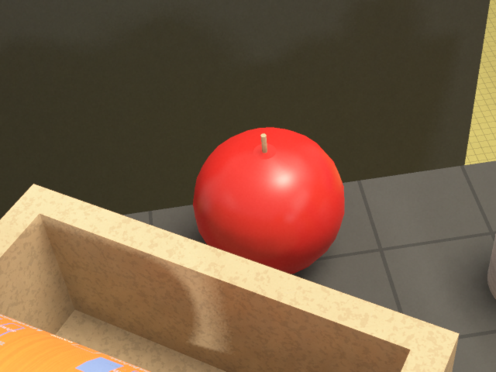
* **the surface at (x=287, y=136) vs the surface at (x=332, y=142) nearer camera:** The surface at (x=287, y=136)
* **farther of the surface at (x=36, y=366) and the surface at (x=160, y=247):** The surface at (x=160, y=247)
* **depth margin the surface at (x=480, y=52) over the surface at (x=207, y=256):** 18 inches
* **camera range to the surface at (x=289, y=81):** 32 inches
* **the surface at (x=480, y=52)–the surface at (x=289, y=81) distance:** 7 inches
